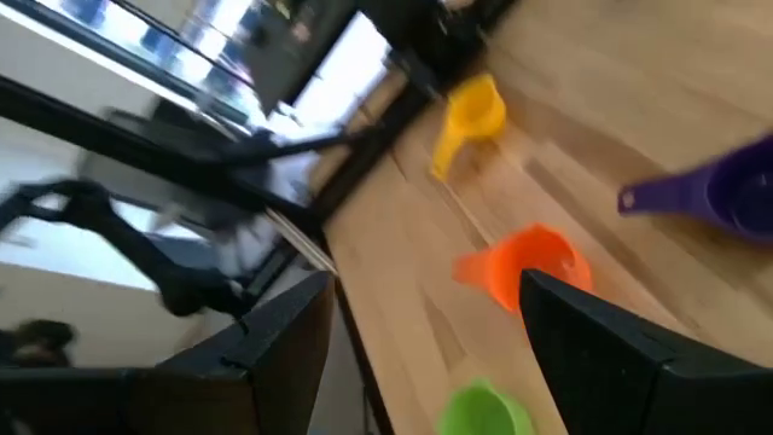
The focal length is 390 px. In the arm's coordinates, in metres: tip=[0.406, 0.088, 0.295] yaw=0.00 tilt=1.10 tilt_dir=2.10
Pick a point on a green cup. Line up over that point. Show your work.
Green cup: at (484, 412)
Spot straight below the gripper: (688, 384)
Offset right in the picture ≈ -0.174 m
Offset up in the picture ≈ -0.013 m
Picture right, in the arm's axes = (cos(yaw), sin(yaw)) = (cos(0.00), sin(0.00)) = (1.000, 0.000)
Picture up, in the arm's axes = (-sin(yaw), cos(yaw)) = (0.000, 1.000)
Move = offset right × picture right + offset up × picture up = -0.174 × (1.000, 0.000) + (-0.013) × (0.000, 1.000) = (-0.174, -0.013) m
New position = tip + move = (0.406, 0.088) + (-0.174, -0.013) = (0.232, 0.075) m
Length of the move = √((-0.174)² + (-0.013)²) = 0.174 m
Lined up already (within 0.02 m)? 0.174 ≥ 0.02, so no
